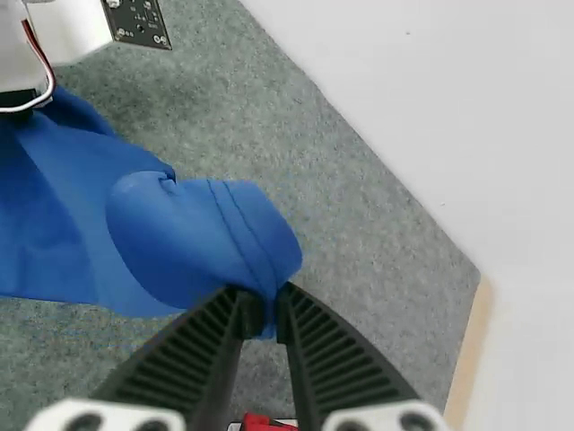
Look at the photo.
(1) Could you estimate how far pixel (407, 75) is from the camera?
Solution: Estimated at 446 mm.
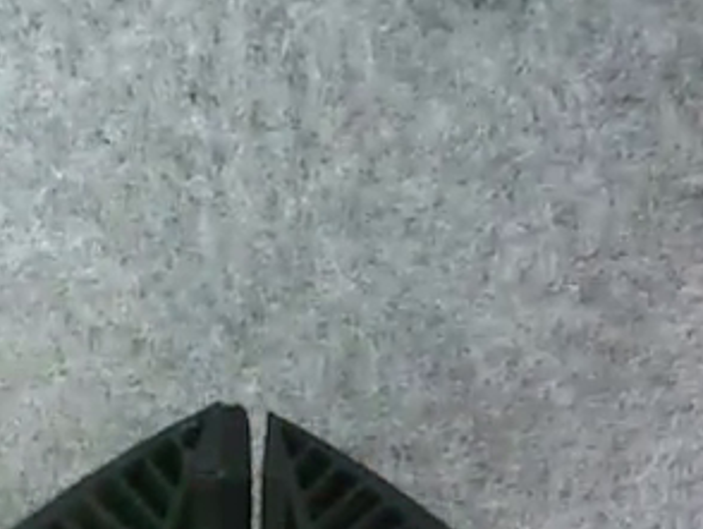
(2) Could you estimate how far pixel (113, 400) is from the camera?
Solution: Estimated at 231 mm.
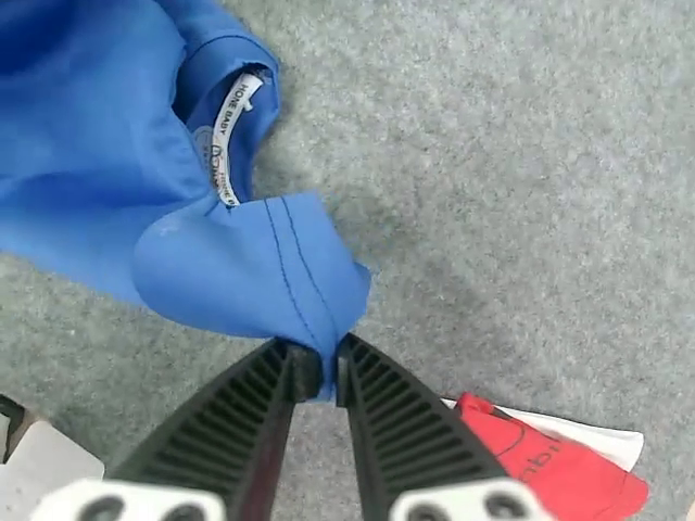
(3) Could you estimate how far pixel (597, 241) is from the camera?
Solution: Estimated at 349 mm.
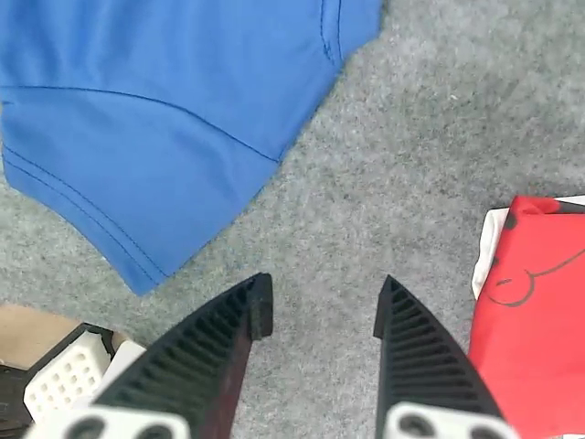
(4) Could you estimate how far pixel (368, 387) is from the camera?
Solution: Estimated at 275 mm.
